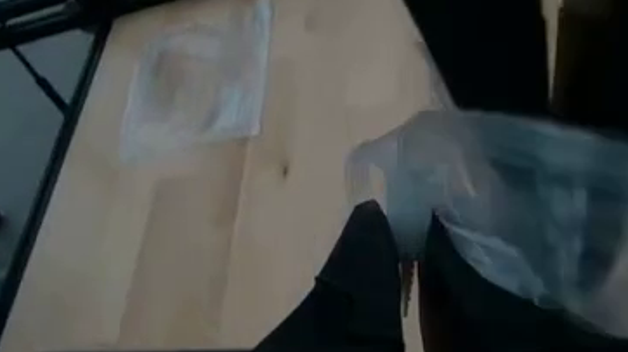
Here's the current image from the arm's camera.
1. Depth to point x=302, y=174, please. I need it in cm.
43.3
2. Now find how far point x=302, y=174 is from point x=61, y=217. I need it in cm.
23.4
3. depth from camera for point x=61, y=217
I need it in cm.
51.6
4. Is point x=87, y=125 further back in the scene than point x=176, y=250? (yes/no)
Yes.
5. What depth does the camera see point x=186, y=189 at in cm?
47.3
